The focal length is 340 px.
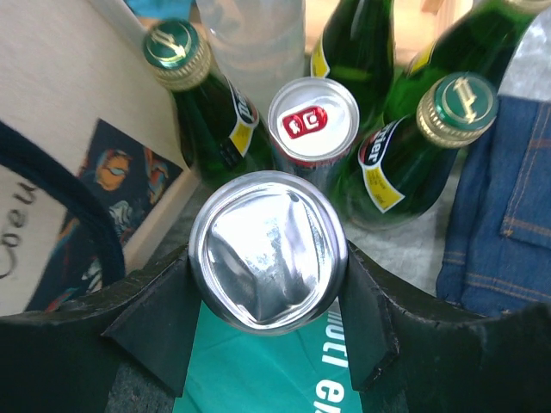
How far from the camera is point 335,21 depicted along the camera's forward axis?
19.6 cm

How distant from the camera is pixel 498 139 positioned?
0.285 meters

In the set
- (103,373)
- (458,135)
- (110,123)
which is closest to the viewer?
(103,373)

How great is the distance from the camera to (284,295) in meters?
0.112

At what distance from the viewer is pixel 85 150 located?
16.9 centimetres

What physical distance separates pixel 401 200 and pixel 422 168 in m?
0.030

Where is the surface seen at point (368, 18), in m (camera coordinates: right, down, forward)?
(0.047, -0.100, 0.180)

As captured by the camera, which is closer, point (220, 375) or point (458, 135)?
point (458, 135)

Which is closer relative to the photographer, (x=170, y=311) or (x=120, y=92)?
(x=170, y=311)

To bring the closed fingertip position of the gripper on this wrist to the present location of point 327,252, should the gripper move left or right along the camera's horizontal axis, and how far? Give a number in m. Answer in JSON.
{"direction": "right", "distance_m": 0.020}

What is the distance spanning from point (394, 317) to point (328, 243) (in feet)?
0.137

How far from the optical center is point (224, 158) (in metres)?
0.217

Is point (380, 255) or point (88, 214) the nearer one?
point (88, 214)

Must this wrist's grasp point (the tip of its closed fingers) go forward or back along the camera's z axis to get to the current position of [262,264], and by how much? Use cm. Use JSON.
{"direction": "back", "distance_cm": 3.7}

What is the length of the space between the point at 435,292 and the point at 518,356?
0.932 ft

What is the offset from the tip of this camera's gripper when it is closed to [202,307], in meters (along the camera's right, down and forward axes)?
(-0.056, 0.061, 0.110)

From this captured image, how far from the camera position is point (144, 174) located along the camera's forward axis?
230mm

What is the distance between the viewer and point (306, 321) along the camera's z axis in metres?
0.115

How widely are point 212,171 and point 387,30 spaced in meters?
0.139

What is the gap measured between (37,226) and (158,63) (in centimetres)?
9.2

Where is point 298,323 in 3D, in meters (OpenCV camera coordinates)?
(0.005, 0.040, 0.114)

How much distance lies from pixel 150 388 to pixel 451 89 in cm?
14.7

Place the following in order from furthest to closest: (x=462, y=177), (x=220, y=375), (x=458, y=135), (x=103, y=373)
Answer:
(x=462, y=177)
(x=220, y=375)
(x=458, y=135)
(x=103, y=373)

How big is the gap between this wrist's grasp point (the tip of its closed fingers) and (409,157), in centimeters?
8.8

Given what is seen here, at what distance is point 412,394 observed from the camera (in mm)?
67

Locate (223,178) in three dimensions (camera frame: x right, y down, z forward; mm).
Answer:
(-41, -18, 238)

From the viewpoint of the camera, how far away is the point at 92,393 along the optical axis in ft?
0.220
